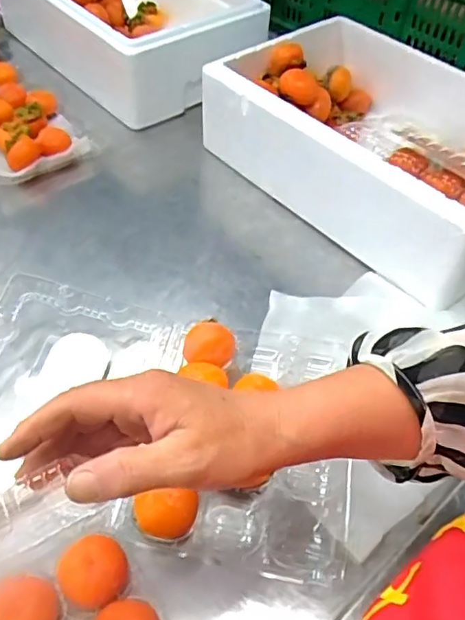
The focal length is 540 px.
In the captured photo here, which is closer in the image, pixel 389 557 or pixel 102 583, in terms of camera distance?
pixel 102 583

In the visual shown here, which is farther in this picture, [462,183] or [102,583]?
[462,183]

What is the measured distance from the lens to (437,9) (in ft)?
2.95

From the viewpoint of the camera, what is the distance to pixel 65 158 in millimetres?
749

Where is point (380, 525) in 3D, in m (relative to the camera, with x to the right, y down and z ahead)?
(0.128, 0.187, 0.471)

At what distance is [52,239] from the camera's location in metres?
0.69

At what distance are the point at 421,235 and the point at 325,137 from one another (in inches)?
6.59

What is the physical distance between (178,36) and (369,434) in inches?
25.48

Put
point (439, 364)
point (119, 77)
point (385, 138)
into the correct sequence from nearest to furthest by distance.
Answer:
1. point (439, 364)
2. point (385, 138)
3. point (119, 77)

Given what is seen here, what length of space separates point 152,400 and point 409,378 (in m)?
0.15

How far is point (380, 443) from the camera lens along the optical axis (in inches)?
12.68

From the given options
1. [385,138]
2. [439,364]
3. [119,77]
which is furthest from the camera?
[119,77]

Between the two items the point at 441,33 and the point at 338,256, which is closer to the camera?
the point at 338,256

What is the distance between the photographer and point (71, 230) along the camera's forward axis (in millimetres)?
709

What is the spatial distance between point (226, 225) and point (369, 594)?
487 mm

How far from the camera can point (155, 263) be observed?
672mm

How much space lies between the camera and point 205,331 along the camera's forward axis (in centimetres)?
56.4

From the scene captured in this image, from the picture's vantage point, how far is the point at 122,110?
90.4 centimetres

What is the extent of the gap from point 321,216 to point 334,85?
0.25m

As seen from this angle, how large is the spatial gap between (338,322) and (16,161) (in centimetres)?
47.7

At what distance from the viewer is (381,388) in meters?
0.32

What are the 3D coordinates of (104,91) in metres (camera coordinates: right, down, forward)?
(-0.208, -0.353, 0.880)

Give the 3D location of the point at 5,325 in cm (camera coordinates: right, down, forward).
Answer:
(-23.8, 1.7, 56.6)
